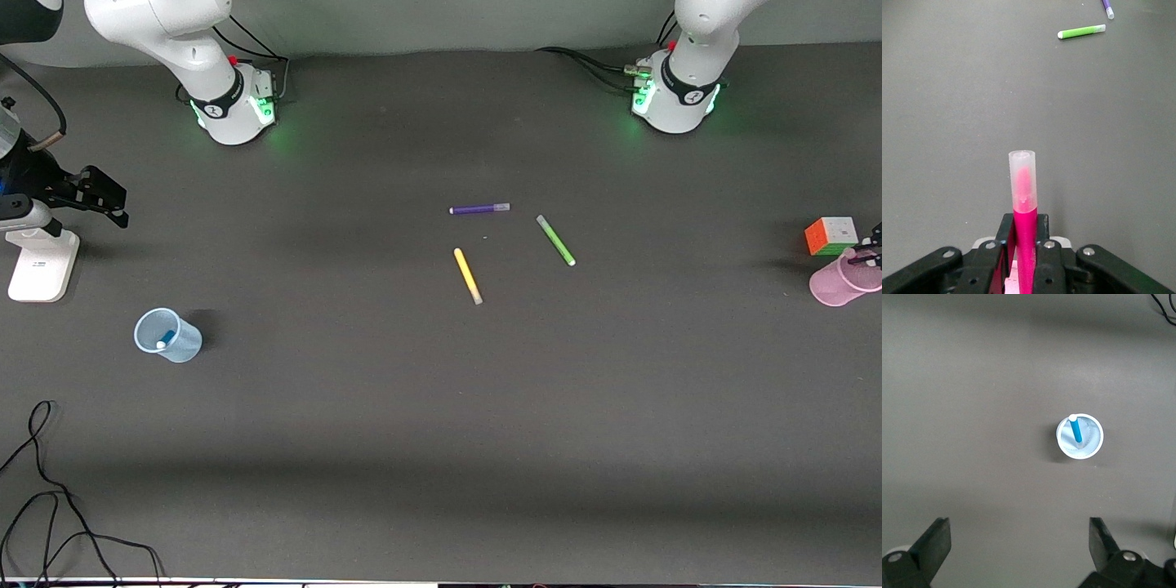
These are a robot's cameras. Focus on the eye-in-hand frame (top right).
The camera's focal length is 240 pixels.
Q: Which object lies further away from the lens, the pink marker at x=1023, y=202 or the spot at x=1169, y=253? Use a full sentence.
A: Between the pink marker at x=1023, y=202 and the spot at x=1169, y=253, the more distant from the lens is the spot at x=1169, y=253.
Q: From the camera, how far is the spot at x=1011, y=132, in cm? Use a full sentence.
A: The spot at x=1011, y=132 sits 37.9 centimeters from the camera.
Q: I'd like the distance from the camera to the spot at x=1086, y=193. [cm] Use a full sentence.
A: Measured from the camera, the spot at x=1086, y=193 is 33.0 centimeters away.
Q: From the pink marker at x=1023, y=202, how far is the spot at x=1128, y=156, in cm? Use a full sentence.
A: The estimated distance from the spot at x=1128, y=156 to the pink marker at x=1023, y=202 is 27.5 centimeters.
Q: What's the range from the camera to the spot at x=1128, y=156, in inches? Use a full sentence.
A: Relative to the camera, the spot at x=1128, y=156 sits at a depth of 14.6 inches.
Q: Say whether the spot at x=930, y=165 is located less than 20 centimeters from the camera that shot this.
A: No
